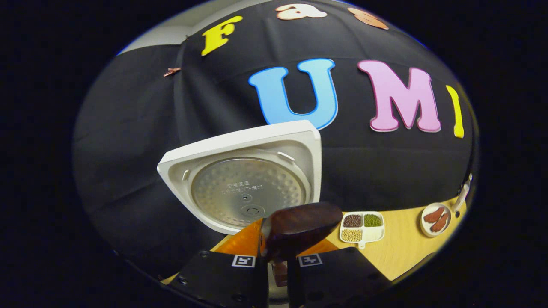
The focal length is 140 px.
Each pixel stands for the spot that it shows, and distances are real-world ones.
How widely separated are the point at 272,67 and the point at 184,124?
513 millimetres

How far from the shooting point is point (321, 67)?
13.68 inches

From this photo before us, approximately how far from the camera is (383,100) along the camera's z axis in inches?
12.28

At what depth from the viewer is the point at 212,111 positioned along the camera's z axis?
525 millimetres

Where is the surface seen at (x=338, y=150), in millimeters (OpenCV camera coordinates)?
(224, -28, 447)

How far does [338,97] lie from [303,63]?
184 mm

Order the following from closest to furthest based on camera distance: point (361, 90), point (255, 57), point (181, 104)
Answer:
point (361, 90)
point (255, 57)
point (181, 104)

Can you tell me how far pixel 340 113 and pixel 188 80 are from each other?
0.697 metres

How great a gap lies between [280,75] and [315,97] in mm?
157

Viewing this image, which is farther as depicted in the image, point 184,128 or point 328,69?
point 184,128

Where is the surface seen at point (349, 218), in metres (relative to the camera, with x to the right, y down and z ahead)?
(0.266, 0.246, 0.394)

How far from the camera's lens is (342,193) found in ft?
1.644

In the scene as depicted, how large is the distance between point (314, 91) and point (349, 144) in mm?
237

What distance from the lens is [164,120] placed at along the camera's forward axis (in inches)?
21.78

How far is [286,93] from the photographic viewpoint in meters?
0.434

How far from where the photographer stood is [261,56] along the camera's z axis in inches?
15.24

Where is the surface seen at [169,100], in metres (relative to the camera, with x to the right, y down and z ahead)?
(-0.570, -0.350, 0.514)

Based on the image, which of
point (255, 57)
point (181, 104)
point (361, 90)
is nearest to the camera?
point (361, 90)

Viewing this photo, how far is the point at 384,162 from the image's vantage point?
387mm

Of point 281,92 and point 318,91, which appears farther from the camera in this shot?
point 281,92

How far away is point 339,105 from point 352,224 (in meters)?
0.457

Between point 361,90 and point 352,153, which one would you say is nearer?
point 361,90

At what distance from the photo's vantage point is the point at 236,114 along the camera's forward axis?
52.3cm
